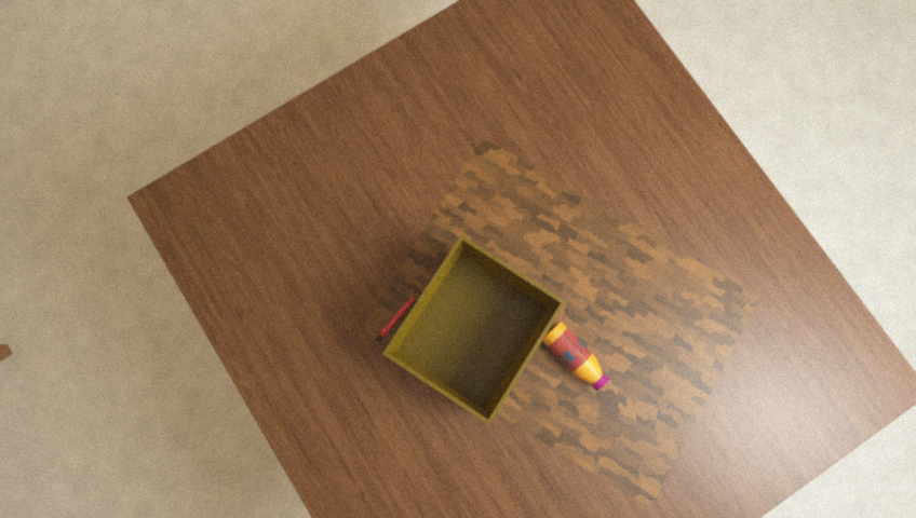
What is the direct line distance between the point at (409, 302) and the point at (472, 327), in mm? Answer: 116 mm
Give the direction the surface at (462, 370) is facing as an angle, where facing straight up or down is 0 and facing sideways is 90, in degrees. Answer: 0 deg
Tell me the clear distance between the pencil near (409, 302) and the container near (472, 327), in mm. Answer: 15 mm
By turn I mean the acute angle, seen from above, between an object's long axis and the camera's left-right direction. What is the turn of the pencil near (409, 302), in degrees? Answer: 49 deg
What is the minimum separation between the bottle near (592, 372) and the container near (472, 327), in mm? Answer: 11 mm
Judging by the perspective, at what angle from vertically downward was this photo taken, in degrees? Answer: 9 deg
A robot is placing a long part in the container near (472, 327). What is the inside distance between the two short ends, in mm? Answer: 206 mm
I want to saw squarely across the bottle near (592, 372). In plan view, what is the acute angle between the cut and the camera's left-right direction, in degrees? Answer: 45 deg
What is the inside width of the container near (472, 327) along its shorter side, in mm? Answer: 179 mm
